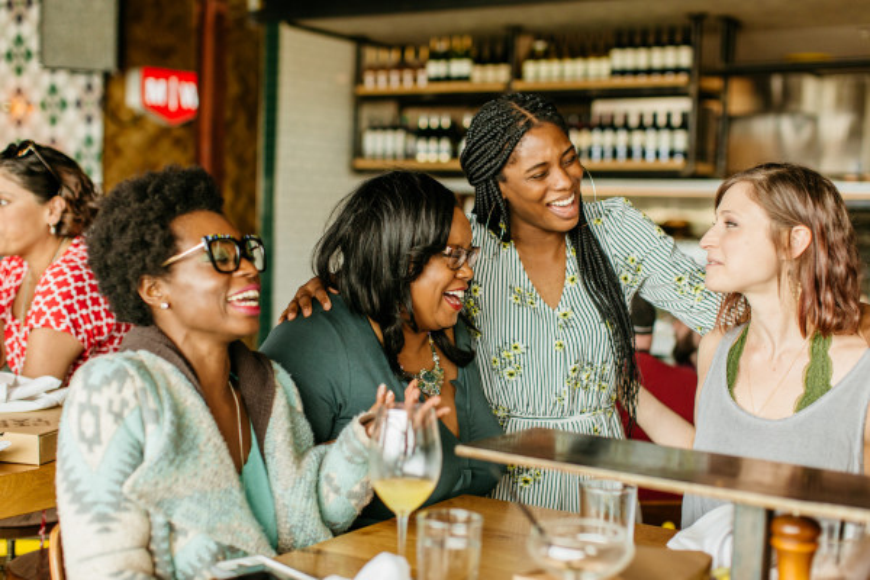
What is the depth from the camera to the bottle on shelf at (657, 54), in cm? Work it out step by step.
Opposite edges: (657, 27), (657, 75)
Actual size across the view ≈ 29.1 cm
Apparent size = 75 − 27 = 48 px
Focal length ≈ 950 px
Depth = focal length × actual size / apparent size = 950 × 29.1 / 48 = 575.9 cm
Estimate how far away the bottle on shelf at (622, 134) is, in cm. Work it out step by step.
Opposite edges: (622, 114), (622, 161)
Actual size across the view ≈ 29.7 cm
Apparent size = 161 − 114 = 47 px
Depth = focal length × actual size / apparent size = 950 × 29.7 / 47 = 600.3 cm
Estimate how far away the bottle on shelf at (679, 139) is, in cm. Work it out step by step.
Opposite edges: (682, 112), (678, 161)
Actual size across the view ≈ 29.5 cm
Apparent size = √((682 − 678)² + (161 − 112)²) = 49 px
Depth = focal length × actual size / apparent size = 950 × 29.5 / 49 = 571.9 cm
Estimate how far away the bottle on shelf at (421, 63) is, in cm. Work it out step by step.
Opposite edges: (422, 45), (421, 86)
Actual size across the view ≈ 29.5 cm
Apparent size = √((422 − 421)² + (86 − 45)²) = 41 px
Depth = focal length × actual size / apparent size = 950 × 29.5 / 41 = 683.5 cm
